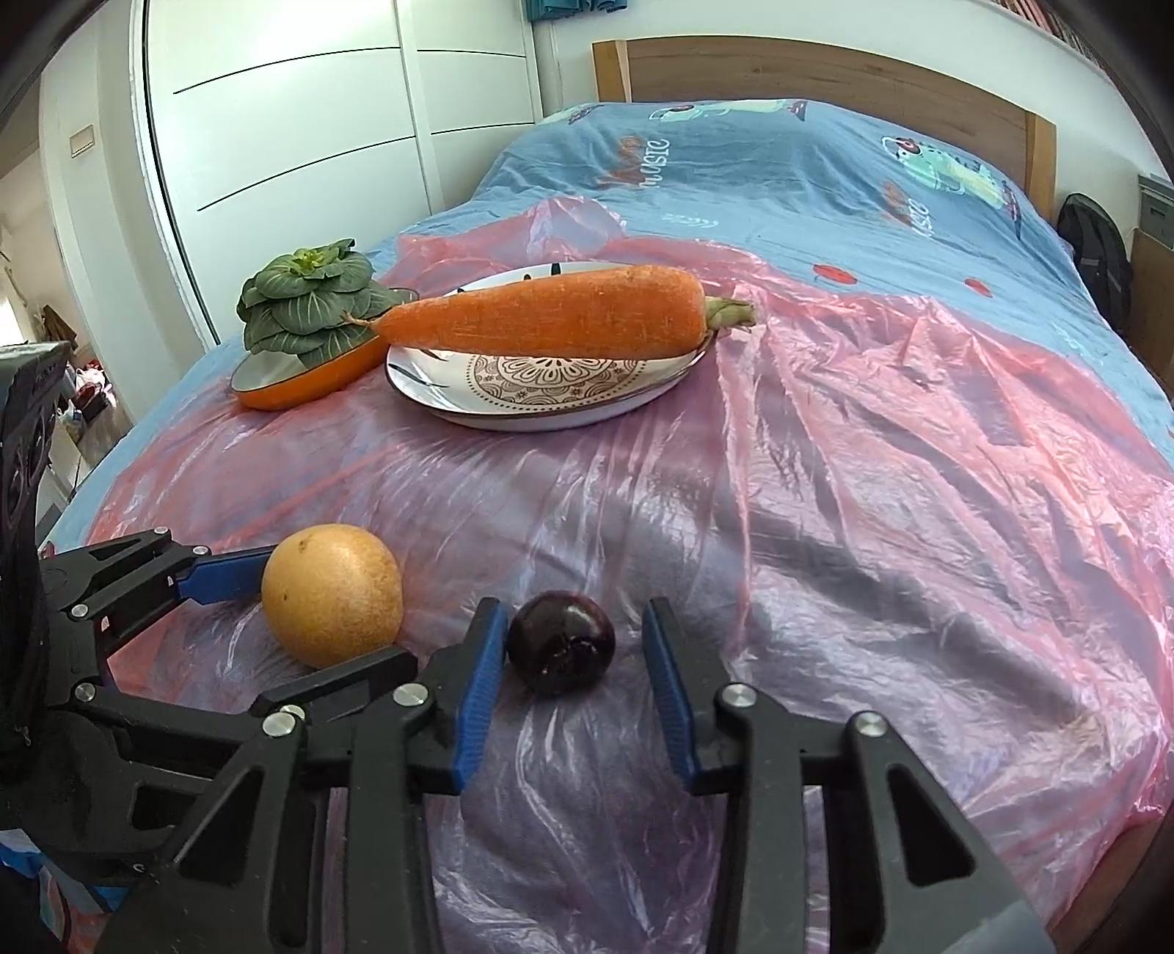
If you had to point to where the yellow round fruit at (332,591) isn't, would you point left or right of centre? right
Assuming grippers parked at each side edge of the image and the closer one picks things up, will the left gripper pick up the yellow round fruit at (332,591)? yes
